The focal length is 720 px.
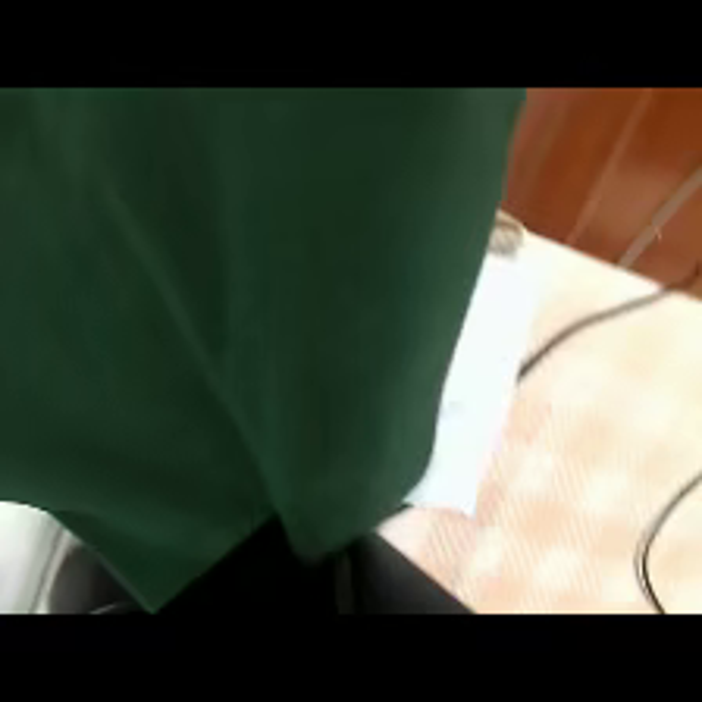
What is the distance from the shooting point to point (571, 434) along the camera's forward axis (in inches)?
20.42

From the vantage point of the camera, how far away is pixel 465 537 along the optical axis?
517 mm

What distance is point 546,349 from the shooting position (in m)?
0.494

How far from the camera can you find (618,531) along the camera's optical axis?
556 mm

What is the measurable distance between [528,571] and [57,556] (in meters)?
0.337

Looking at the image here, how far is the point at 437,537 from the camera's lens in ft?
1.675

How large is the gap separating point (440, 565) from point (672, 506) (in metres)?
0.199

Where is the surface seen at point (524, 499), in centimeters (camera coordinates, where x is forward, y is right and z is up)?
(52.3, 16.1, -7.9)

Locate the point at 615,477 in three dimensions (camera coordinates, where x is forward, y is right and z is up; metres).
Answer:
(0.541, 0.234, -0.065)

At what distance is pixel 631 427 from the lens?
53.2 cm

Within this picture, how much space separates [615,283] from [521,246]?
0.275ft

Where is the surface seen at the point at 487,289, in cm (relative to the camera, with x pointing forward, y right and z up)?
(46.0, 11.7, 6.5)

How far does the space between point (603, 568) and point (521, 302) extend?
23.6cm

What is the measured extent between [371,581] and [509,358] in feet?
1.174

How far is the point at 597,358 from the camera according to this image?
50.7 cm

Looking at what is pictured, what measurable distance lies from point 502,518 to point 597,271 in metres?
0.186

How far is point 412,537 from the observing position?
1.656 ft

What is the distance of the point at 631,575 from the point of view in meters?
0.573
